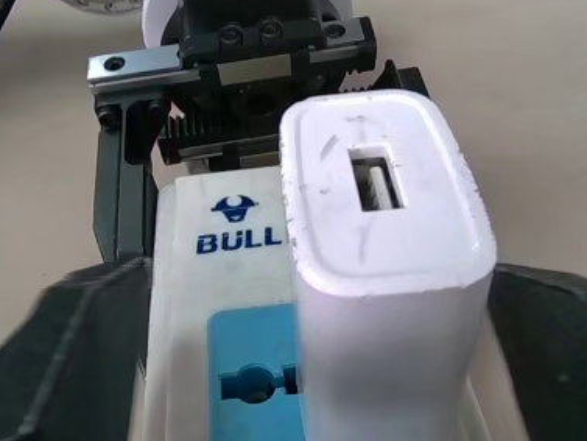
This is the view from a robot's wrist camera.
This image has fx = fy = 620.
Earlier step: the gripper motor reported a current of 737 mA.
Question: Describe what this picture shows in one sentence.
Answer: A white charger with a USB port sits over a white power strip with a blue socket panel, with black gripper parts around them.

Question: Given the white charger at <383, 265> and the surface at <184, 92>, return the one closer to the camera.
Answer: the white charger at <383, 265>

Question: What is the distance between the camera and the surface at <307, 47>? In cm, please. A rough figure will do.
Answer: about 16 centimeters

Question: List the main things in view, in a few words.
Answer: white USB charger, power strip, black gripper parts

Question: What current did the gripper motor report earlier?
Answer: The gripper motor reported a current of 737 mA.

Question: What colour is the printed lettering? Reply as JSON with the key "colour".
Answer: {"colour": "blue"}

